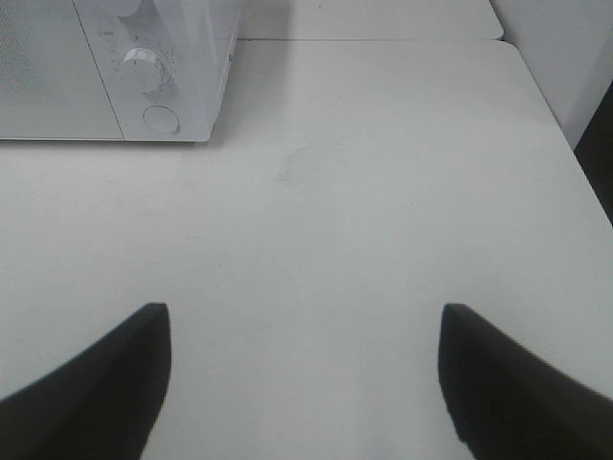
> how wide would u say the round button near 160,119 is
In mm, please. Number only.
35
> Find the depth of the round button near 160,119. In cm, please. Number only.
49.7
